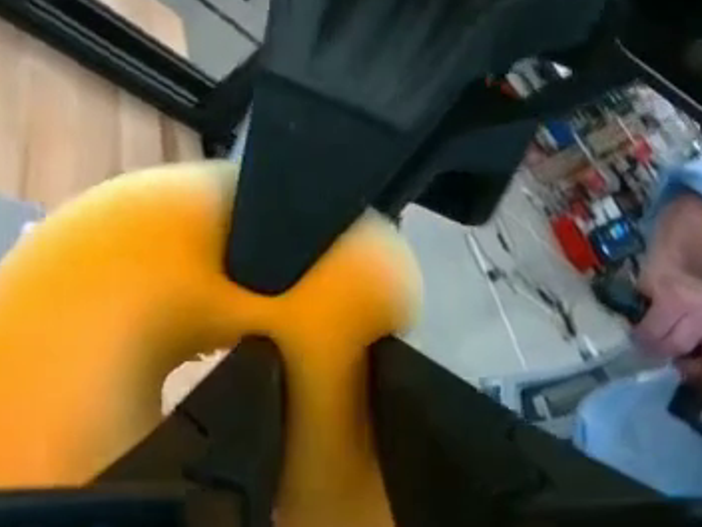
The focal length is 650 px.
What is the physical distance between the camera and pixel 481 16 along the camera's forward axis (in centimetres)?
10.1

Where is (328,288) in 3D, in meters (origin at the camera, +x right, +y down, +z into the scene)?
(-0.004, 0.004, 0.107)

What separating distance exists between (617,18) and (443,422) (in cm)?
10.4

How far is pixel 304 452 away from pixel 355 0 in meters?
0.073

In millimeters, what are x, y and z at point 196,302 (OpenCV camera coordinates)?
(-26, 6, 105)

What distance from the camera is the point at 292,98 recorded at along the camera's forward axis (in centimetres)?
10.7

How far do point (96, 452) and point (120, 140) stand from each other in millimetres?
474

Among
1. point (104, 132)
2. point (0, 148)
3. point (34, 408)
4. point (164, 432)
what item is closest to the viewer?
point (164, 432)

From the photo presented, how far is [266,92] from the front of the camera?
0.351 ft

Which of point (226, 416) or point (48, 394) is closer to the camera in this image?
point (226, 416)

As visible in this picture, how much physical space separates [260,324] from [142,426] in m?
0.026

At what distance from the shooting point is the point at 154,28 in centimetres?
63.0

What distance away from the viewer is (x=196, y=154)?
0.612 m

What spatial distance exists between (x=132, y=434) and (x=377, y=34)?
7.6 centimetres

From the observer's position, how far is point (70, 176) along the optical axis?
17.96 inches

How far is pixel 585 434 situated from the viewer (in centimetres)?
94.3

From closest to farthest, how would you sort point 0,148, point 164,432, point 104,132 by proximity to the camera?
point 164,432
point 0,148
point 104,132

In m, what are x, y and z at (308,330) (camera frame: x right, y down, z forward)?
(-0.007, 0.011, 0.105)

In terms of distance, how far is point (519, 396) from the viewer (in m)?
2.242

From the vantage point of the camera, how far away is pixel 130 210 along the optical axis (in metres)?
0.103

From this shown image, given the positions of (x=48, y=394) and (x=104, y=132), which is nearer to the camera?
(x=48, y=394)

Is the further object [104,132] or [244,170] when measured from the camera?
[104,132]
